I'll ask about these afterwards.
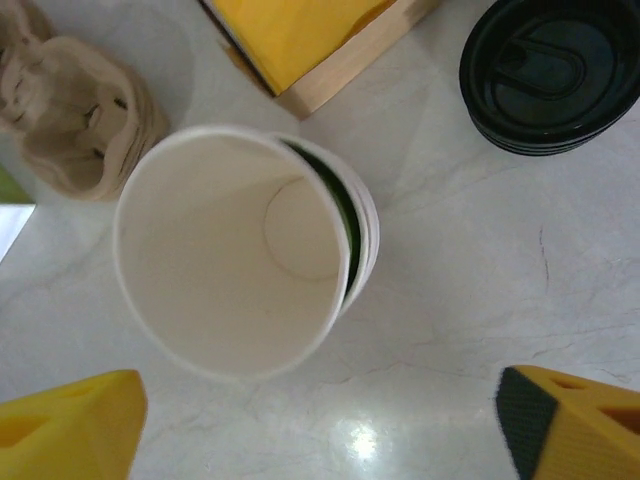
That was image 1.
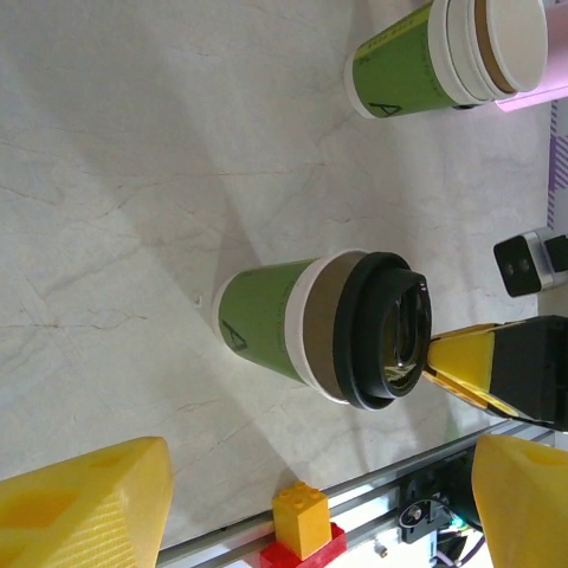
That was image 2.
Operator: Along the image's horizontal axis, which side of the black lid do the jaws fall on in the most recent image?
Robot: left
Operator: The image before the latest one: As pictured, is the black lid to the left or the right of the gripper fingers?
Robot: right
